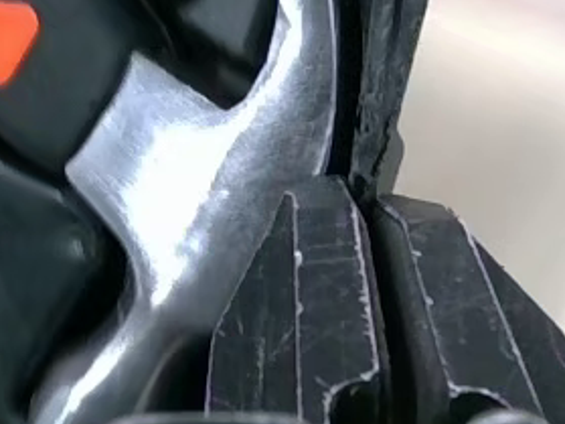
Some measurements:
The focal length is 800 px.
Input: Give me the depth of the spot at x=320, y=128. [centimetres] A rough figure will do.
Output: 12 centimetres
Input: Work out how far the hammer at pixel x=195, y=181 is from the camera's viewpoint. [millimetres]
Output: 122 millimetres
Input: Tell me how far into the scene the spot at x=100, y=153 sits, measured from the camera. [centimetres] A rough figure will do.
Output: 12 centimetres
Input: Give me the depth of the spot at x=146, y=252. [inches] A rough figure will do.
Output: 5 inches
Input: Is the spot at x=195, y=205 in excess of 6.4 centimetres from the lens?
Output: Yep
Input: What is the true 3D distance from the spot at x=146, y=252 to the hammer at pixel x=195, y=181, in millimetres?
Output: 14 millimetres
